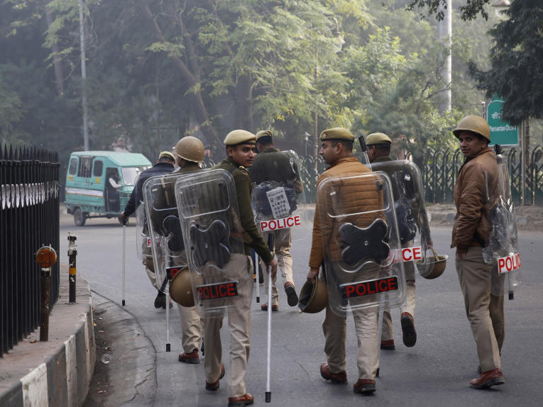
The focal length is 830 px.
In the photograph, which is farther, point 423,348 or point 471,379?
point 423,348

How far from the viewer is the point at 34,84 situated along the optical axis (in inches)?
1689

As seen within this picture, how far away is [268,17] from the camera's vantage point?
119 ft

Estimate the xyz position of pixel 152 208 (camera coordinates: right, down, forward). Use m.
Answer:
(-1.05, 0.04, 7.32)

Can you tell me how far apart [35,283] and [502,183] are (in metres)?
3.61

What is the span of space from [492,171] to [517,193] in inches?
766

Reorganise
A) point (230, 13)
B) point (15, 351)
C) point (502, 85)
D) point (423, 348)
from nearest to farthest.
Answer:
point (15, 351), point (423, 348), point (502, 85), point (230, 13)

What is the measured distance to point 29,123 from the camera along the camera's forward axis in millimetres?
42840

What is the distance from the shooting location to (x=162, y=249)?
7.99 meters

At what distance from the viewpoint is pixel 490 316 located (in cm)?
619

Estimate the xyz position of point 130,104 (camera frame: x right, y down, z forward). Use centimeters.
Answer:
(-689, -486, 4079)

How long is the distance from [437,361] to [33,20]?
41.1 metres

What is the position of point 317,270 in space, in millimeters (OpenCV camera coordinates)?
(324, 471, 5783)

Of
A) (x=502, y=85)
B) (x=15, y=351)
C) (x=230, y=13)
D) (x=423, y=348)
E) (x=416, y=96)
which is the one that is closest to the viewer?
(x=15, y=351)

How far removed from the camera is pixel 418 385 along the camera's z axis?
5957 mm

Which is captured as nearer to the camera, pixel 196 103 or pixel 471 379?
pixel 471 379

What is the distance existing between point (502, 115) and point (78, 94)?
26.4 meters

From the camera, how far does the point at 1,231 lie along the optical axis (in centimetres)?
518

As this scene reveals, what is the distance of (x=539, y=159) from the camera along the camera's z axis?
78.5 ft

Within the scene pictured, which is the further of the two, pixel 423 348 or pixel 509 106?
pixel 509 106

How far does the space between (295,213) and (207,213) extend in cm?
457

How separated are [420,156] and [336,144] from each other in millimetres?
24741

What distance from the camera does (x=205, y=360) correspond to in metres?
5.96
